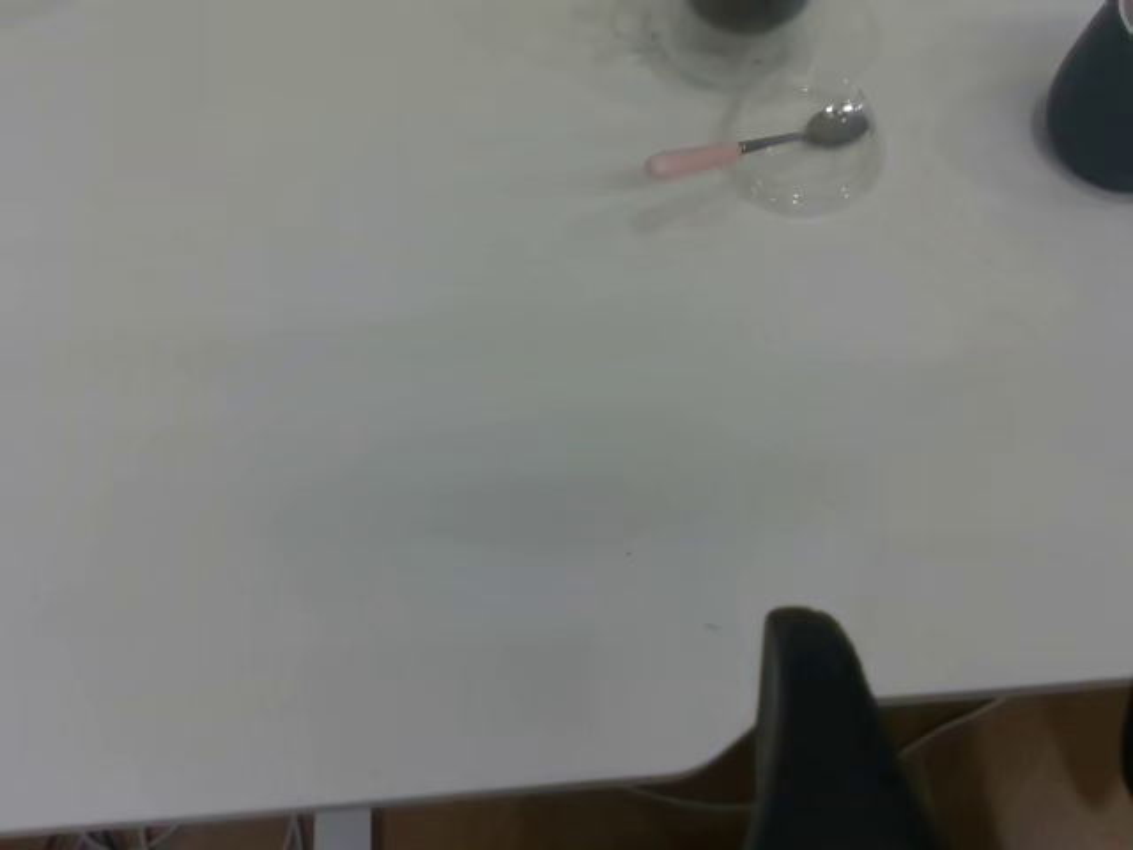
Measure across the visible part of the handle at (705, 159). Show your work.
True span ≈ 5.2 cm
Opposite edges: (646, 168), (740, 154)
Apparent span = √((740 - 646)² + (168 - 154)²) = 95 px
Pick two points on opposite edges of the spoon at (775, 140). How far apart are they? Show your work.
True span ≈ 13.0 cm
Opposite edges: (647, 173), (868, 117)
Apparent span = √((868 - 647)² + (173 - 117)²) = 228 px
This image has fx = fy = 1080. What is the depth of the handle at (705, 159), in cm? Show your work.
Distance from the camera = focal length · true span / apparent span = 1080 · 5.2 / 95 = 59.1 cm
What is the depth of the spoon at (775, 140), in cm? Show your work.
Distance from the camera = focal length · true span / apparent span = 1080 · 13.0 / 228 = 61.6 cm
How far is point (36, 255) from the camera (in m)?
0.555
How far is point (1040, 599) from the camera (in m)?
0.487
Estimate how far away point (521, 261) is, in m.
0.560
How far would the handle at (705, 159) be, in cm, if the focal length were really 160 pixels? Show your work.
Distance from the camera = focal length · true span / apparent span = 160 · 5.2 / 95 = 8.8 cm
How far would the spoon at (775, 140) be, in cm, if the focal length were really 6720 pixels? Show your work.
Distance from the camera = focal length · true span / apparent span = 6720 · 13.0 / 228 = 383.2 cm
